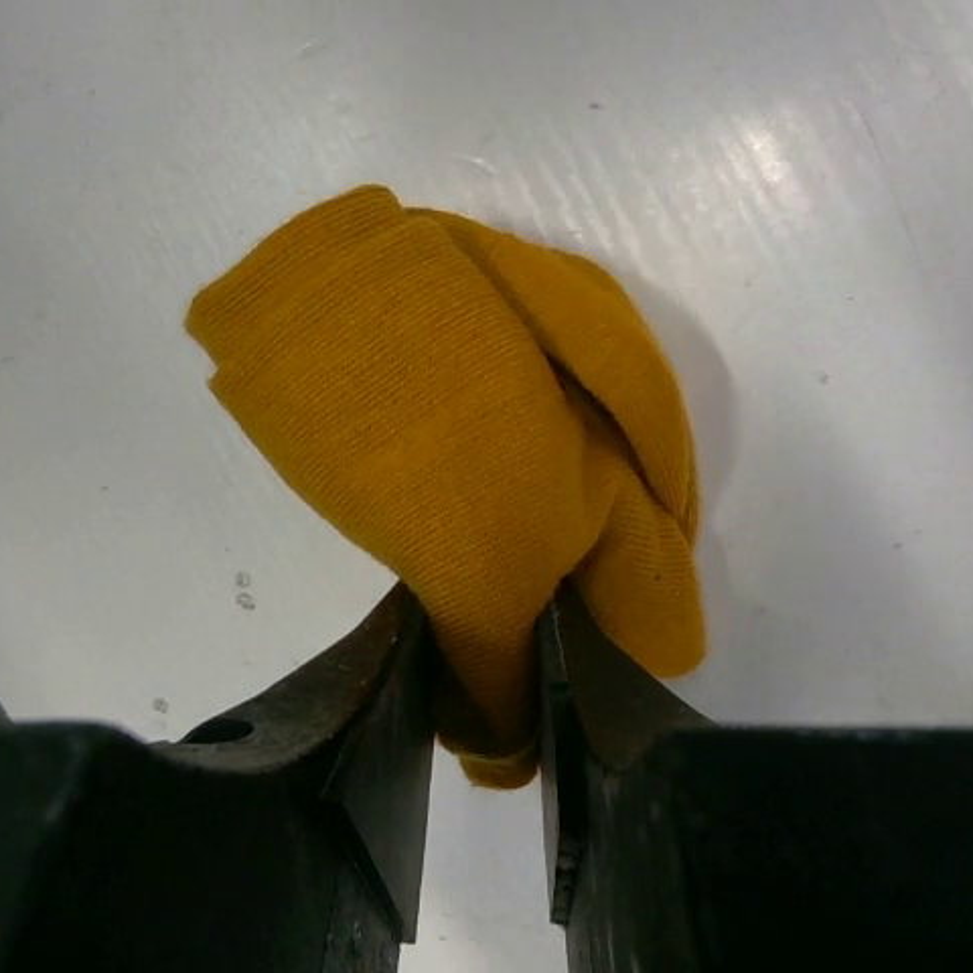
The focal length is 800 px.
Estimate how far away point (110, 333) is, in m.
0.178
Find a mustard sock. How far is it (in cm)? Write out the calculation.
Pixel: (448, 380)
Endpoints: (351, 538), (653, 340)
Apparent size = sqrt((653 - 351)**2 + (538 - 340)**2) = 361 px
Actual size ~ 5.9 cm
Depth = focal length * actual size / apparent size = 800 * 5.9 / 361 = 13.1 cm
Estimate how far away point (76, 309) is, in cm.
17.9
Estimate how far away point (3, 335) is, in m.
0.184
